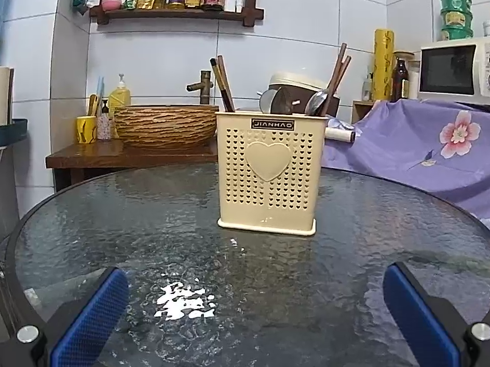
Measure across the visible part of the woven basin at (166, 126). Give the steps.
Real size ≈ 14.0 cm
Edge pixels: (165, 106), (166, 149)
Size in pixels = √((166 - 165)² + (149 - 106)²) = 43 px
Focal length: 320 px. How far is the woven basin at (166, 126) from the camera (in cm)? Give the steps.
Distance = focal length × real size / size in pixels = 320 × 14.0 / 43 = 104.2 cm
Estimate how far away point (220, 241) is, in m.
0.397
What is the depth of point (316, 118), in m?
0.381
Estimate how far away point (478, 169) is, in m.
0.725
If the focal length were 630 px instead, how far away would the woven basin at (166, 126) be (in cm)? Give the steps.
Distance = focal length × real size / size in pixels = 630 × 14.0 / 43 = 205.1 cm
